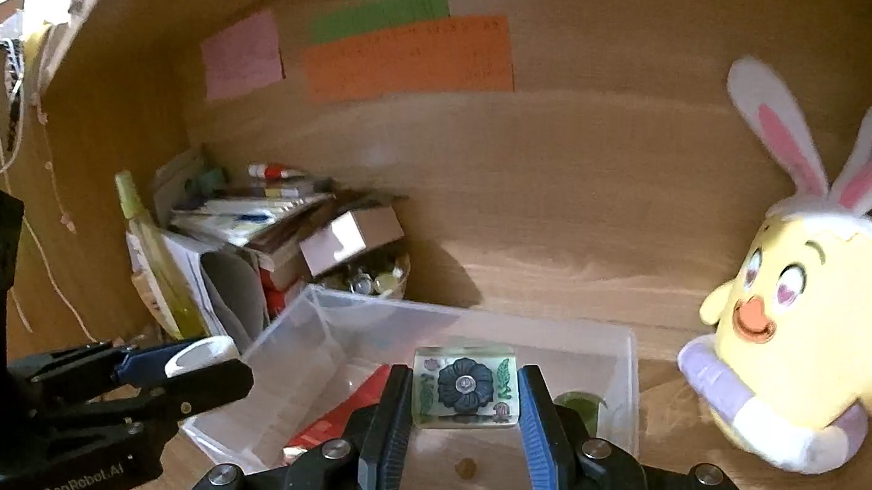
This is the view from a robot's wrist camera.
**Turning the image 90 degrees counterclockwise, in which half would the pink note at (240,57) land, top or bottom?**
bottom

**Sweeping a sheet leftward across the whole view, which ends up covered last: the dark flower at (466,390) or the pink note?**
the pink note

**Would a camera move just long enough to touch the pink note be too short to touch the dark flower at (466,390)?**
no

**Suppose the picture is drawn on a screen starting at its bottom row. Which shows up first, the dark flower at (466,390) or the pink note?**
the dark flower

